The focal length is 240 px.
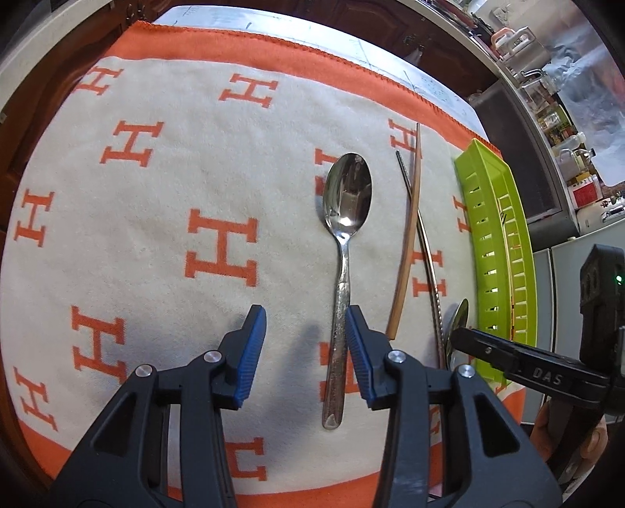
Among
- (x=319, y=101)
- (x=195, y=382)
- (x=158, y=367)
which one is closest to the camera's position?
(x=195, y=382)

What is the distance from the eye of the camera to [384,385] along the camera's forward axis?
7.0 cm

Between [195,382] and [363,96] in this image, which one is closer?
[195,382]

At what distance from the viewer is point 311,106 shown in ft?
0.633

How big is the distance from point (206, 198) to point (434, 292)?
7.57 inches

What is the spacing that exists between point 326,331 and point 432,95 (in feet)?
1.334

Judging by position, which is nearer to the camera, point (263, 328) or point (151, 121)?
point (263, 328)

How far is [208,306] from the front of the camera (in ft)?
0.420

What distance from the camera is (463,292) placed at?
0.663ft

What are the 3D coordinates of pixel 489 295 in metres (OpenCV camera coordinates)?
(0.193, 0.052, 0.196)

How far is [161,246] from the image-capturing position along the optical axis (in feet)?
0.414

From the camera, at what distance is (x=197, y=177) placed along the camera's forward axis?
14.4 centimetres

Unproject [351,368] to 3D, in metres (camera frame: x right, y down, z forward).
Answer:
(0.031, 0.084, 0.147)

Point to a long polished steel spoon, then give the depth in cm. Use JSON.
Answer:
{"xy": [343, 242], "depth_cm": 16.4}

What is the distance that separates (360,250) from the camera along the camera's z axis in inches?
6.72

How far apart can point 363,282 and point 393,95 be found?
24.0 cm

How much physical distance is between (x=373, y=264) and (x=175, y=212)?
0.141 meters

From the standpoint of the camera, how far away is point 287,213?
0.521 ft
